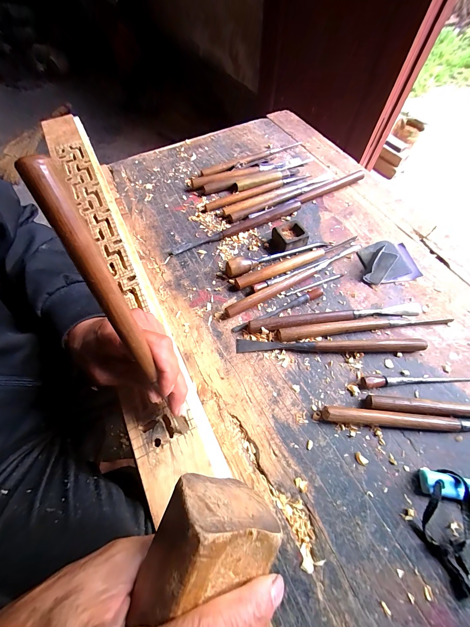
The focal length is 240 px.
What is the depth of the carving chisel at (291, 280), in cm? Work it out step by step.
Edges: (222, 316), (360, 246)
Physical size parallel to the image plane ≈ 24.6 cm
Apparent size = √((360 - 222)² + (316 - 246)²) = 155 px
Depth = focal length × physical size / apparent size = 240 × 24.6 / 155 = 38.1 cm
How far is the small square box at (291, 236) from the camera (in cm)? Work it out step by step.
Edges: (270, 236), (309, 236)
Physical size parallel to the image plane ≈ 6.7 cm
Apparent size = 309 - 270 = 39 px
Depth = focal length × physical size / apparent size = 240 × 6.7 / 39 = 41.2 cm
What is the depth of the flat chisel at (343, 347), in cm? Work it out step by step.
Edges: (235, 346), (427, 346)
Physical size parallel to the image plane ≈ 26.6 cm
Apparent size = 427 - 235 = 192 px
Depth = focal length × physical size / apparent size = 240 × 26.6 / 192 = 33.2 cm
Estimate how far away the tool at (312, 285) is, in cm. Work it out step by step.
Edges: (286, 295), (343, 274)
Physical size parallel to the image plane ≈ 9.7 cm
Apparent size = √((343 - 286)² + (295 - 274)²) = 61 px
Depth = focal length × physical size / apparent size = 240 × 9.7 / 61 = 38.2 cm
